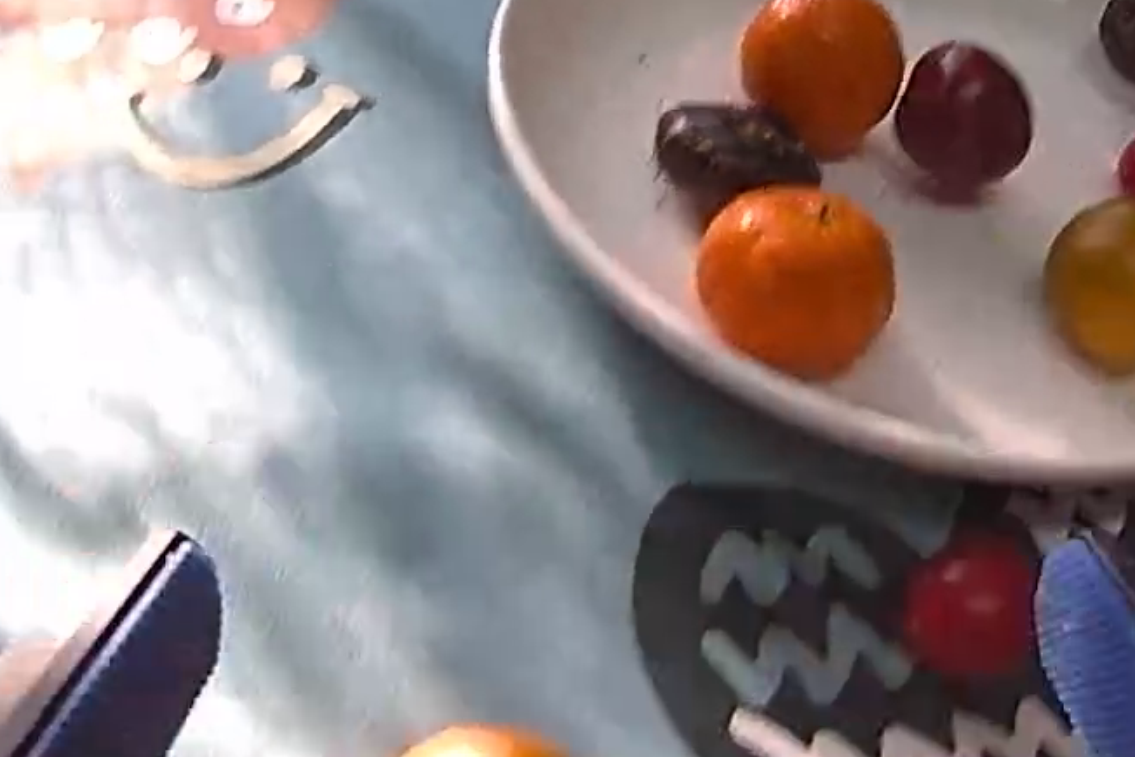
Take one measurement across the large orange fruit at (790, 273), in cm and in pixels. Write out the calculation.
Actual size: about 4.5 cm
Endpoints: (706, 231), (886, 321)
Size in the image = sqrt((886 - 706)^2 + (321 - 231)^2) = 201 px
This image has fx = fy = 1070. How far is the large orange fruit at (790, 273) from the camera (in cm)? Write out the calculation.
Depth = focal length * actual size / size in the image = 1070 * 4.5 / 201 = 24.0 cm
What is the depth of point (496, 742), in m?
0.161
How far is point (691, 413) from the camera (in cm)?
24.2
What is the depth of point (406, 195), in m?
0.282
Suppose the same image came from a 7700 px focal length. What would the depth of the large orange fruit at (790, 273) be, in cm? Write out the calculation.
Depth = focal length * actual size / size in the image = 7700 * 4.5 / 201 = 172.4 cm
